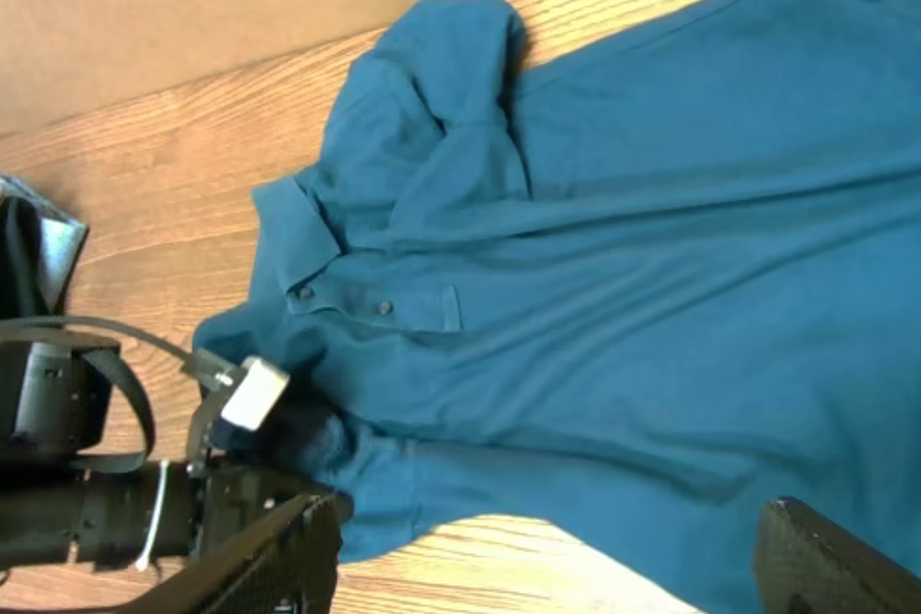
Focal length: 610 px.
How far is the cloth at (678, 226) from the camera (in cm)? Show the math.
Physical size ≈ 38.1 cm
Edges: (672, 590), (683, 10)
Size in the image = √((683 - 672)² + (590 - 10)²) = 580 px
Depth = focal length · physical size / size in the image = 610 · 38.1 / 580 = 40.1 cm
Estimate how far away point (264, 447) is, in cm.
46.5
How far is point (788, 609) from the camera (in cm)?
8.4
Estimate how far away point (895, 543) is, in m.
0.332
